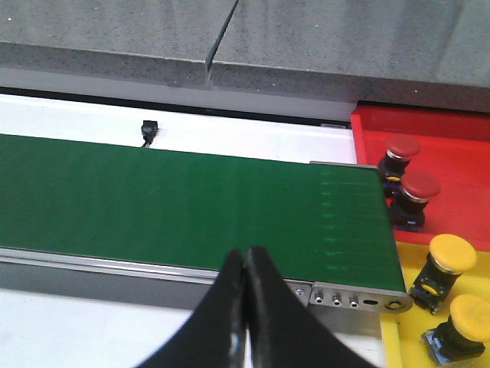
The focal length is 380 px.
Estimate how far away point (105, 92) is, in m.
0.612
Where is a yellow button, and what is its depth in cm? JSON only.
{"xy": [455, 254], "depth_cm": 32.3}
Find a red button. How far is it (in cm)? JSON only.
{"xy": [421, 184], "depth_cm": 38.2}
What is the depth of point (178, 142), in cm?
55.2
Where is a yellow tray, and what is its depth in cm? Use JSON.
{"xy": [402, 329], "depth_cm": 35.3}
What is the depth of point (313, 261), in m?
0.325
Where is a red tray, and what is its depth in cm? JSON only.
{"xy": [453, 139], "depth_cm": 56.4}
